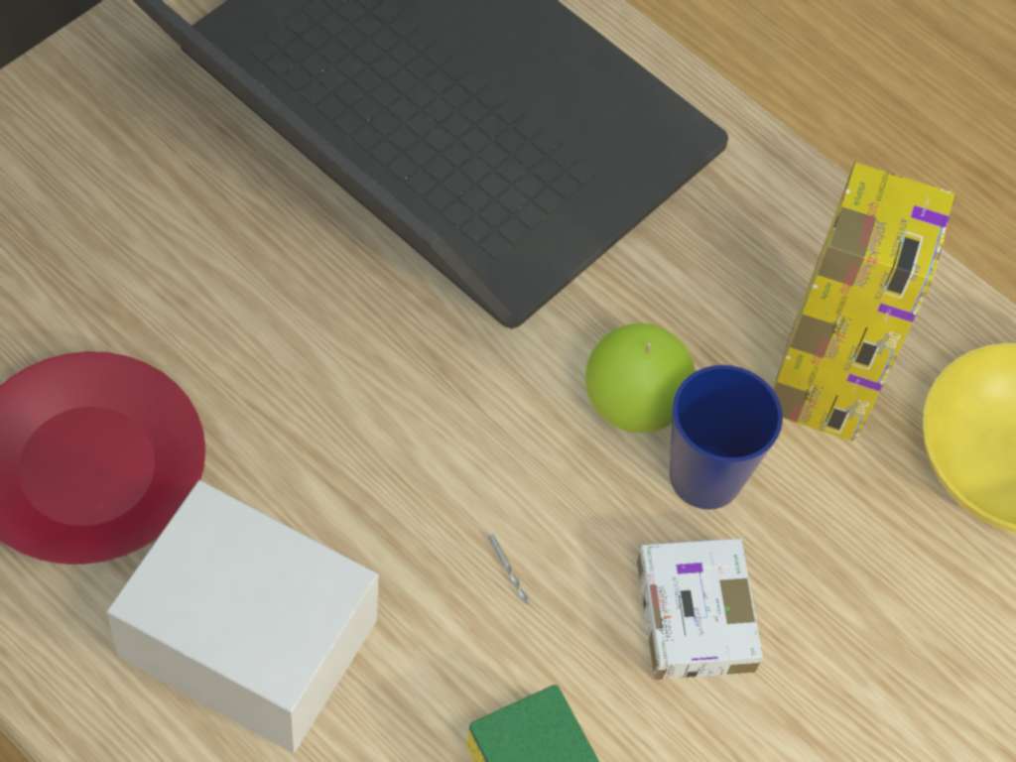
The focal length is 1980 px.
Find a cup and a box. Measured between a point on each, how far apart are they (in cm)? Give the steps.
Cup: at (723, 429), depth ≈ 135.5 cm
Box: at (698, 609), depth ≈ 128.6 cm
Offset across the image ≈ 11.8 cm
Depth offset = 135.5 - 128.6 = 6.9 cm
Total distance = sqrt(offset across the image^2 + depth offset^2) = sqrt(11.8^2 + 6.9^2) = 13.7 cm
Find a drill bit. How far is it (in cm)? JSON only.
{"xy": [507, 567], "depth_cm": 131.8}
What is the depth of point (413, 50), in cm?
151.9
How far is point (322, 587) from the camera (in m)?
1.22
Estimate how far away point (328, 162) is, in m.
1.26
